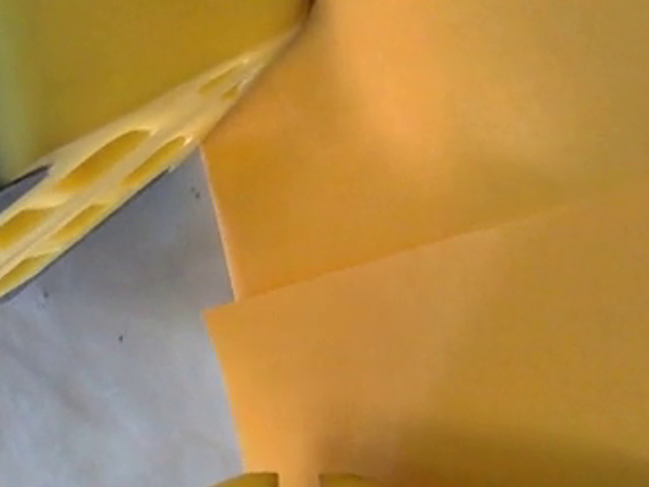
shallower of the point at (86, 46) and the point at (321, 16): The point at (86, 46)
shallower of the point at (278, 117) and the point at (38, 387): The point at (278, 117)
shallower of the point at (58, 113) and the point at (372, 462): The point at (58, 113)
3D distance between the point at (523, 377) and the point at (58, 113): 5.0 centimetres
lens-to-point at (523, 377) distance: 7.7 centimetres
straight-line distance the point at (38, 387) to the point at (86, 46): 13.7 centimetres
